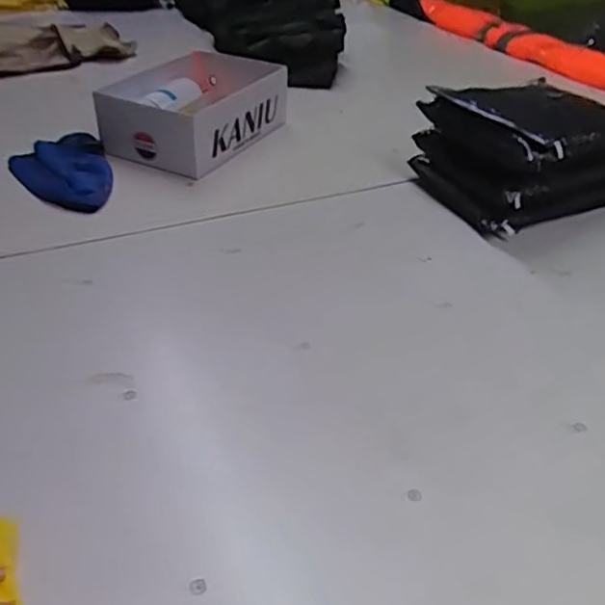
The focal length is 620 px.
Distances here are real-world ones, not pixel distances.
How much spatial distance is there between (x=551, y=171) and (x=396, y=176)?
33.7cm

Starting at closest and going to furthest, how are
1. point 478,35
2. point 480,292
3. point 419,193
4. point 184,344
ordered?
point 184,344 → point 480,292 → point 419,193 → point 478,35

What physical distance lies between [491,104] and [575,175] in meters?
0.195

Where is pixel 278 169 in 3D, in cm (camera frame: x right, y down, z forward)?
(-4.4, -24.8, 115.2)

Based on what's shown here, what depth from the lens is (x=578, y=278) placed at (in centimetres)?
95.1

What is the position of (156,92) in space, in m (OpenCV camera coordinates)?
(-0.267, -0.383, 1.133)

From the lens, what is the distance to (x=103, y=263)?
0.892m

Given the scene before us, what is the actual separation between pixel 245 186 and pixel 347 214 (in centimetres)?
20.5

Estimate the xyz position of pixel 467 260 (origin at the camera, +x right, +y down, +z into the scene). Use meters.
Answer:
(0.264, -0.067, 0.993)

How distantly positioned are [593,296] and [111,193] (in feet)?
2.574

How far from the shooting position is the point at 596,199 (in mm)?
1129

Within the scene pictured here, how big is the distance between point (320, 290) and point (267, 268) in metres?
0.097

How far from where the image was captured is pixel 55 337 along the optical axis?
2.576ft

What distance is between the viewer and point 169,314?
2.736 feet

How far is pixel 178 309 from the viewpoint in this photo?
0.844m

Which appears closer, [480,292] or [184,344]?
[184,344]

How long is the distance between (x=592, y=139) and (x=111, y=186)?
0.810 meters

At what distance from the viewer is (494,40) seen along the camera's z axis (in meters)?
2.379

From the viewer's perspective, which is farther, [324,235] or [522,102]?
[522,102]

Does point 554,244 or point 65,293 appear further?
point 554,244

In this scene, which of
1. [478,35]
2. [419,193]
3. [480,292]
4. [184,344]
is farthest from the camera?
[478,35]

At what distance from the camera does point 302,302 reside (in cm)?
87.7

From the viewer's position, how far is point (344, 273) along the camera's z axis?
92.9cm
